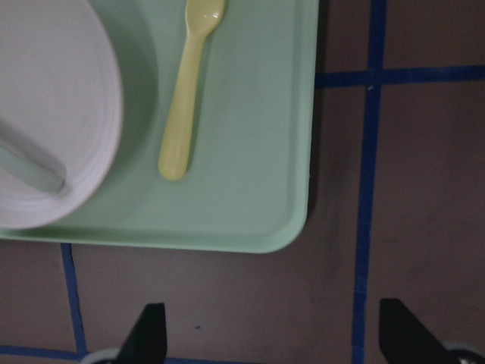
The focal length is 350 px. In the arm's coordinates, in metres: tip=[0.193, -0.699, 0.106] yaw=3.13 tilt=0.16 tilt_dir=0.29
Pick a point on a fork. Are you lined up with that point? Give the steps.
Fork: pixel (189, 91)
Going straight down, the gripper lands at: (282, 242)
Gap right in the picture ≈ -0.063 m
Gap up in the picture ≈ 0.108 m
Picture right, in the arm's axes = (cos(yaw), sin(yaw)) = (cos(3.13), sin(3.13)) = (-1.000, 0.012)
Picture up, in the arm's axes = (-sin(yaw), cos(yaw)) = (-0.012, -1.000)
Move = gap right × picture right + gap up × picture up = -0.063 × (-1.000, 0.012) + 0.108 × (-0.012, -1.000) = (0.062, -0.109) m
Target = tip + move = (0.193, -0.699) + (0.062, -0.109) = (0.255, -0.808) m
Length of the move = √(0.062² + (-0.109)²) = 0.125 m
Lined up (within 0.02 m)? 0.125 ≥ 0.02, so no
